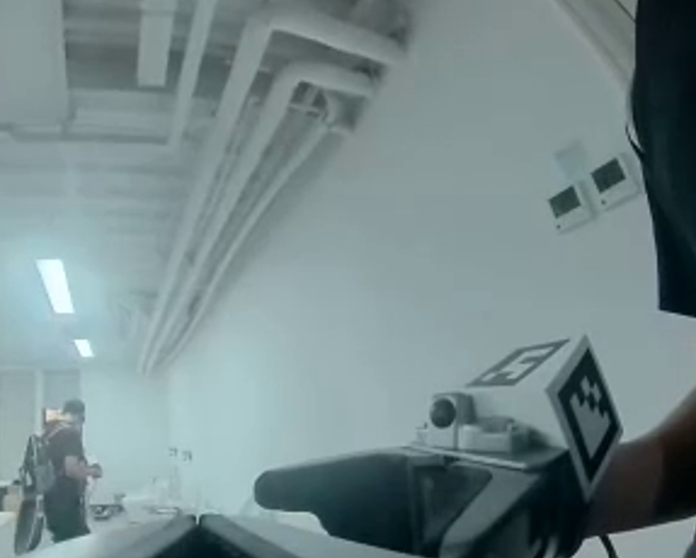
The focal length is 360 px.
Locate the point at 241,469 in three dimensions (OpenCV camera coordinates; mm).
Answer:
(-694, 1391, 2380)

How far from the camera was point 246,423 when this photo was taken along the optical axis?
7.778 ft

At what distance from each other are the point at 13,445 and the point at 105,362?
6.046 feet

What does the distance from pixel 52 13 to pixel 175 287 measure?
2.227m

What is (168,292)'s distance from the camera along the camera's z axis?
8.965ft

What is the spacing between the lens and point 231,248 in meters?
2.295

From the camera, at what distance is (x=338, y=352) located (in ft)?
5.376

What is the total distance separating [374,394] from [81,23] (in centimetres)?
183.2

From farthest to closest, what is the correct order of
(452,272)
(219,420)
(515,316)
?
(219,420)
(452,272)
(515,316)

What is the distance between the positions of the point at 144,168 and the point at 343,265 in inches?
49.82

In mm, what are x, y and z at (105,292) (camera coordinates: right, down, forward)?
(-2358, 66, 3098)

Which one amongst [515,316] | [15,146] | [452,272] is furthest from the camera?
[15,146]

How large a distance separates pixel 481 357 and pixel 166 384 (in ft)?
14.651

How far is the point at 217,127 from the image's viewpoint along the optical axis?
1.396 metres

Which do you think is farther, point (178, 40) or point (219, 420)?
point (219, 420)

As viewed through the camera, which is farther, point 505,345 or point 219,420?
point 219,420

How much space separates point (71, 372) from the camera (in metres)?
3.870

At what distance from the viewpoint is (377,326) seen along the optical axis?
1449 mm

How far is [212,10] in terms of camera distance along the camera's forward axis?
3.286 ft

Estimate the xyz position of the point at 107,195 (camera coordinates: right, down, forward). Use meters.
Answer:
(-1.423, -0.588, 1.944)

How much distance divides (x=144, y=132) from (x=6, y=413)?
473.0 cm

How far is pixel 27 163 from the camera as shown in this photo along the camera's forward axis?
147.4cm
